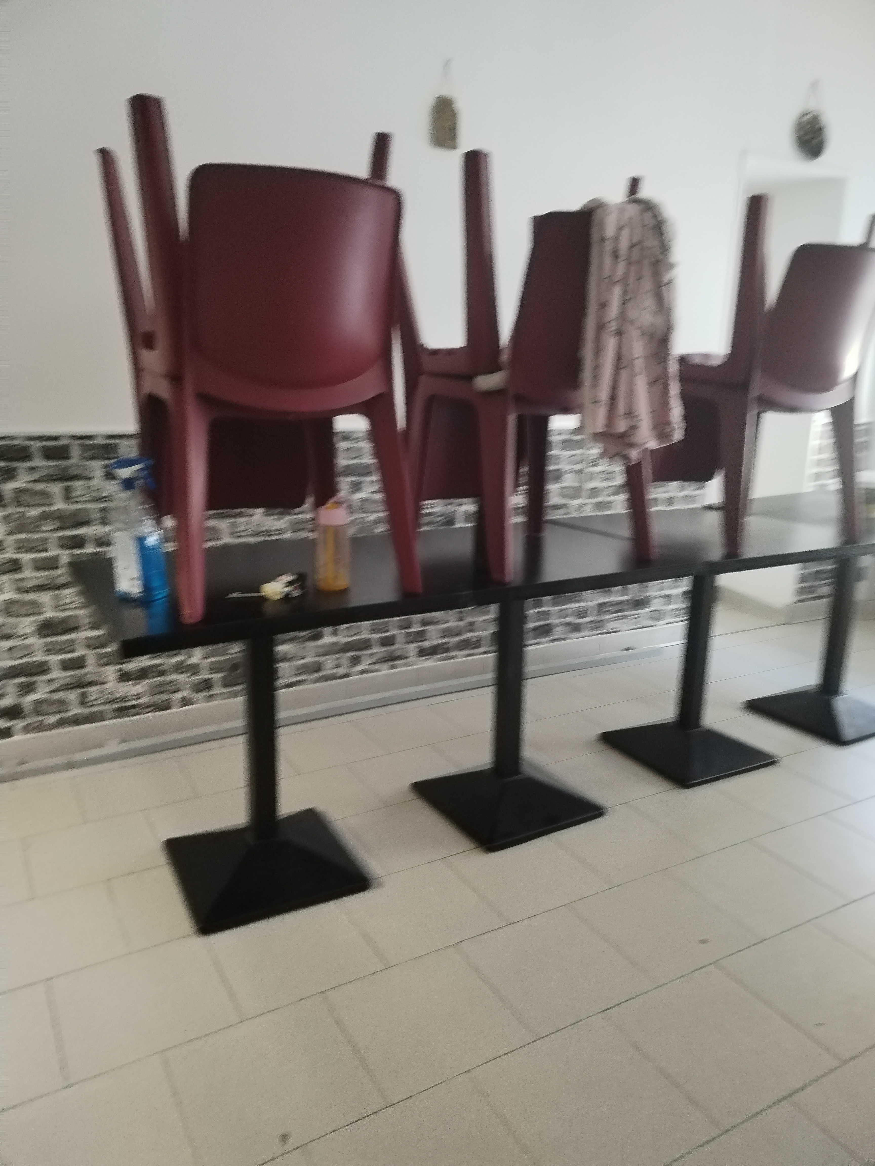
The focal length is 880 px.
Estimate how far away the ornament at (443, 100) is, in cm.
286.2
